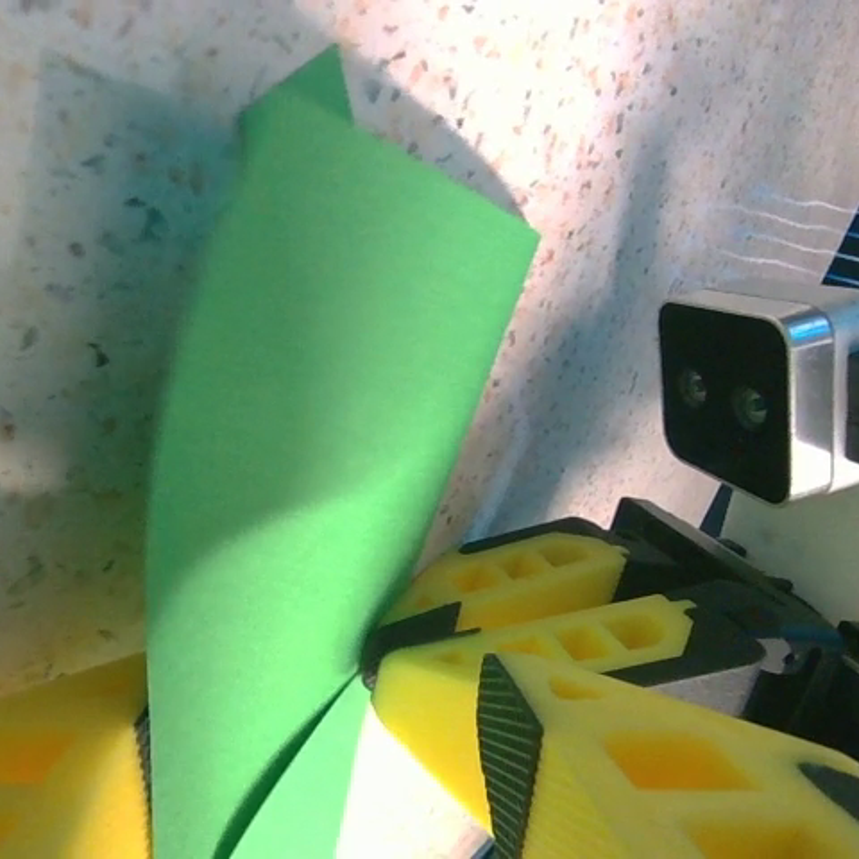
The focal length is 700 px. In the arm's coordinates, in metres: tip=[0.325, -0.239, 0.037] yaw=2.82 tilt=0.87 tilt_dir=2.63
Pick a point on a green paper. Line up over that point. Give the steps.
Green paper: at (358, 290)
Spot straight below the gripper: (237, 608)
Offset right in the image ~ 0.029 m
Offset up in the image ~ 0.040 m
Image right, in the arm's axes = (cos(yaw), sin(yaw)) = (cos(2.82), sin(2.82)) = (-0.949, 0.316)
Image up, in the arm's axes = (-sin(yaw), cos(yaw)) = (-0.316, -0.949)
Move = offset right * image right + offset up * image up = 0.029 * (-0.949, 0.316) + 0.040 * (-0.316, -0.949) = (-0.040, -0.029) m
Goal = tip + move = (0.325, -0.239) + (-0.040, -0.029) = (0.285, -0.268) m
Distance to move = sqrt((-0.040)**2 + (-0.029)**2) = 0.049 m
Lined up before moving (within 0.02 m)? 0.049 >= 0.02, so no
